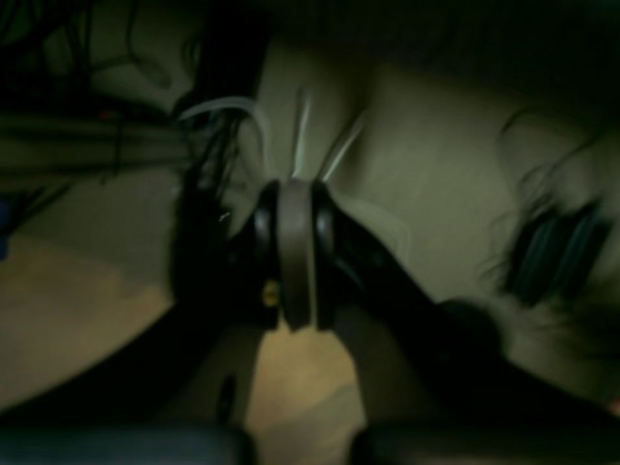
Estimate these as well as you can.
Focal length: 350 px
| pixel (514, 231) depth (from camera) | 35.3 cm |
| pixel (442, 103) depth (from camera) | 32.0 cm |
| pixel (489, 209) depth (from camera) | 34.9 cm |
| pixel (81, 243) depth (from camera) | 40.8 cm |
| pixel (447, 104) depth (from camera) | 32.1 cm |
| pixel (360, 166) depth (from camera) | 34.8 cm |
